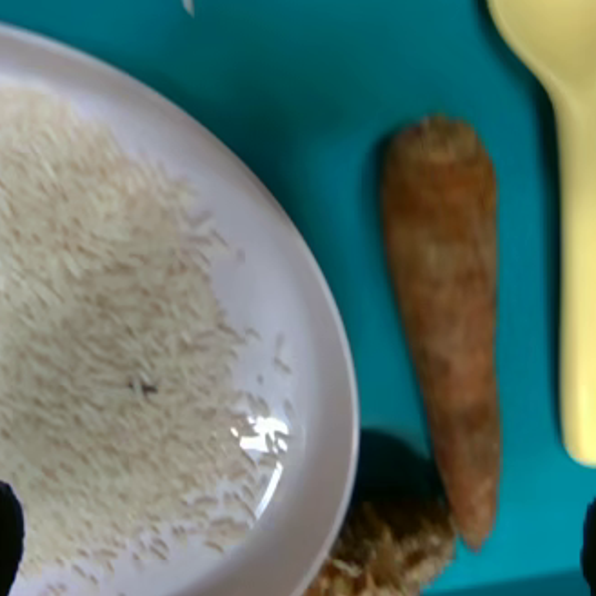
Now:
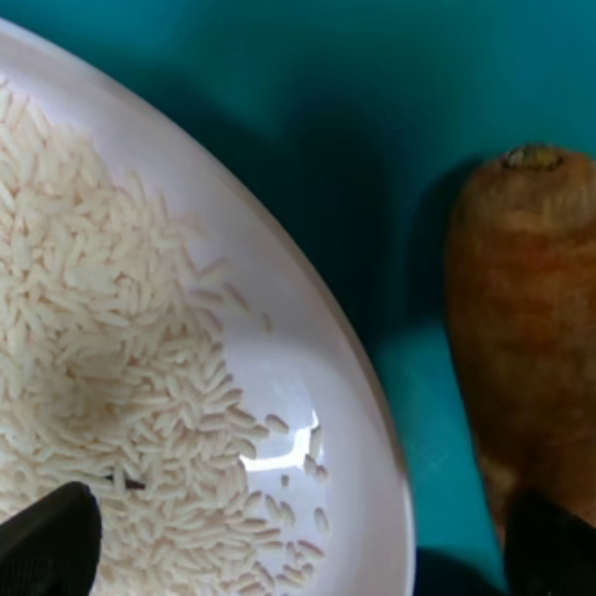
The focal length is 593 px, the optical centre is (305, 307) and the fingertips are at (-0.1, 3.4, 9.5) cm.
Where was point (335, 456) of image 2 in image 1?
[296, 351]
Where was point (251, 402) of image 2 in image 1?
[234, 319]
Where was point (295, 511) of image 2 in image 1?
[269, 405]
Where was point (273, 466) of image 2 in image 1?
[251, 368]
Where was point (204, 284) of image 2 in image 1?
[196, 231]
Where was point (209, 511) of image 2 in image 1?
[205, 410]
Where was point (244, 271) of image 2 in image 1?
[226, 219]
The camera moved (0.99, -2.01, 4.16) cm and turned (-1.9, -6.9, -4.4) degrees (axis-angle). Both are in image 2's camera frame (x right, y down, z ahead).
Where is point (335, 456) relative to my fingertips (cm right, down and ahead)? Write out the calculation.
Match in image 1: (296, 351)
Lens distortion: small
With the camera's turn undone = (296, 351) rotated by (1.9, 6.9, 4.4) degrees = (365, 333)
Disparity in y = 333 - 456 = -123 px
Pixels from centre = 333 - 307 = 26 px
Depth = (focal length · move down - pixels from centre · move ahead) / disparity = (593 · (-2.01) - 26 · 4.16) / (-123) = (-1191.93 - 108.16) / (-123) = -1300.09 / (-123) = 10.6 cm
Right of the camera = (x - centre x) · depth / focal length = (335 - 305) · 10.6 / 593 = 0.5 cm
Down from the camera = (y - centre y) · depth / focal length = (456 - 307) · 10.6 / 593 = 2.7 cm
Offset = (right, down, depth) - fingertips = (0.5, 2.7, 10.6) - (-0.1, 3.4, 9.5) = (0.6, -0.7, 1.1) cm
Between the fingers? maybe
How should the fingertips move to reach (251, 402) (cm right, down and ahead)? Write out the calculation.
Match in image 1: (234, 319)
Lens distortion: small
With the camera's turn undone = (234, 319) rotated by (1.9, 6.9, 4.4) degrees = (306, 297)
Disparity in y = 297 - 402 = -105 px
Pixels from centre = 297 - 307 = -10 px
Depth = (focal length · move down - pixels from centre · move ahead) / disparity = (593 · (-2.01) - (-10) · 4.16) / (-105) = (-1191.93 - (-41.6)) / (-105) = -1150.33 / (-105) = 11.0 cm
Right of the camera = (x - centre x) · depth / focal length = (251 - 305) · 11.0 / 593 = -1.0 cm
Down from the camera = (y - centre y) · depth / focal length = (402 - 307) · 11.0 / 593 = 1.8 cm
Offset = (right, down, depth) - fingertips = (-1.0, 1.8, 11.0) - (-0.1, 3.4, 9.5) = (-0.9, -1.6, 1.5) cm
Between the fingers? no
